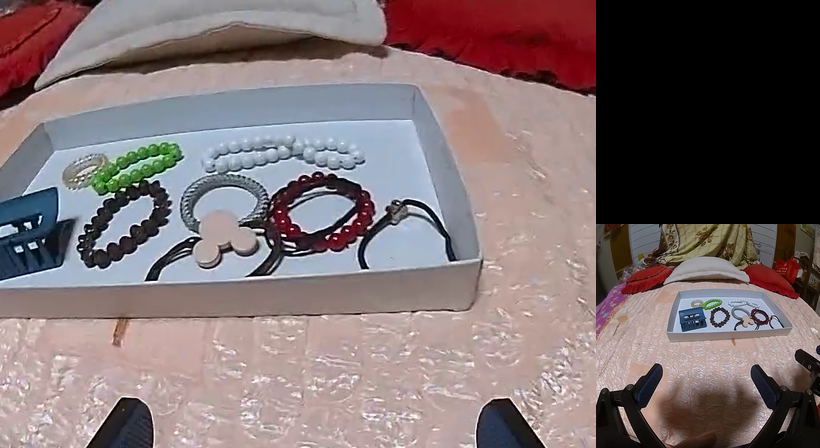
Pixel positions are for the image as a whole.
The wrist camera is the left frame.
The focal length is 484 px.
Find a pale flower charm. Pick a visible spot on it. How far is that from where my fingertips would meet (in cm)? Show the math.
Where the fingertips would meet: pixel (311, 412), depth ≈ 12.9 cm
Pale flower charm: pixel (221, 243), depth ≈ 27.2 cm
Ahead = object depth − fingertip depth = 27.2 − 12.9 = 14.3 cm
Right of the fingertips ≈ -5.0 cm
Down from the fingertips ≈ -5.6 cm
Distance = √(ahead² + right² + down²) = √(14.3² + (-5.0)² + (-5.6)²) = 16.2 cm
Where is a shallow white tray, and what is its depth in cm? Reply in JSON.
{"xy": [209, 298], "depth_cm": 23.2}
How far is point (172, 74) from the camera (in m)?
0.499
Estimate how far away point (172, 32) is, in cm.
47.3
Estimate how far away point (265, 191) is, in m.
0.307
